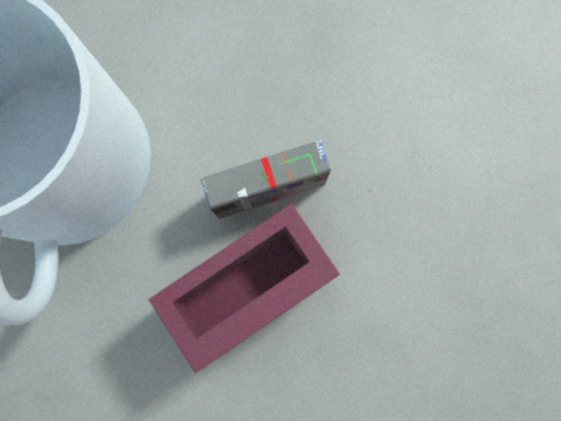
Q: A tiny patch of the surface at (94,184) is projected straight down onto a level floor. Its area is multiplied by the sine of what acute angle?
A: 0 deg
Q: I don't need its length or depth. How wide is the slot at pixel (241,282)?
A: 18 mm
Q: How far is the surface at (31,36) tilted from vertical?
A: 0 deg
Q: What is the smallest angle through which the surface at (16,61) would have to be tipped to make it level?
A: 90 deg
